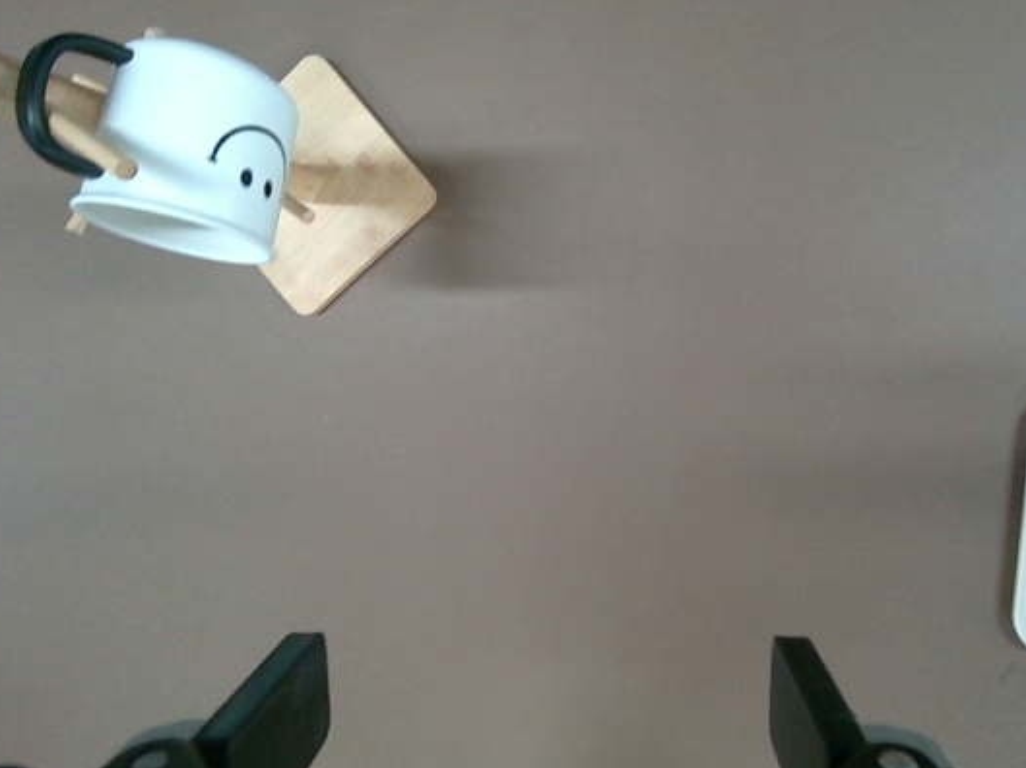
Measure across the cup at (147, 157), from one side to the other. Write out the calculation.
Physical size ~ 10.9 cm
Edge pixels: (133, 240), (169, 37)
Apparent size = sqrt((169 - 133)**2 + (240 - 37)**2) = 206 px
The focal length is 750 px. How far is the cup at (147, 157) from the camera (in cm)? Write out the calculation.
Distance = focal length * physical size / apparent size = 750 * 10.9 / 206 = 39.7 cm
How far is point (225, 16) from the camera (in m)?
0.633
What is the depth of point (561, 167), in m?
0.620
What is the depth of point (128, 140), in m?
0.348
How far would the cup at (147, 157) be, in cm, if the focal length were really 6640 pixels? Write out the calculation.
Distance = focal length * physical size / apparent size = 6640 * 10.9 / 206 = 351.3 cm
